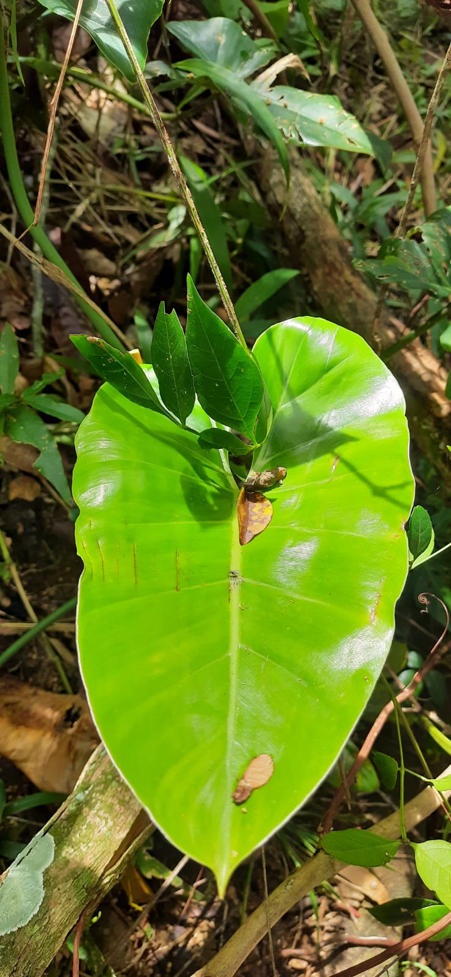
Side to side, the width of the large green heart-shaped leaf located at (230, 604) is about 16.2 centimeters.
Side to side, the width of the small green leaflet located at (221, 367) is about 3.1 centimeters.
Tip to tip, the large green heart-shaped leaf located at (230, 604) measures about 27.2 centimeters.
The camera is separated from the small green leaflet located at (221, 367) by 33.3 centimeters.
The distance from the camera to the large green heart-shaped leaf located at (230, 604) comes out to 33.3 centimeters.
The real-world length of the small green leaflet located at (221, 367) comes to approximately 9.0 centimeters.
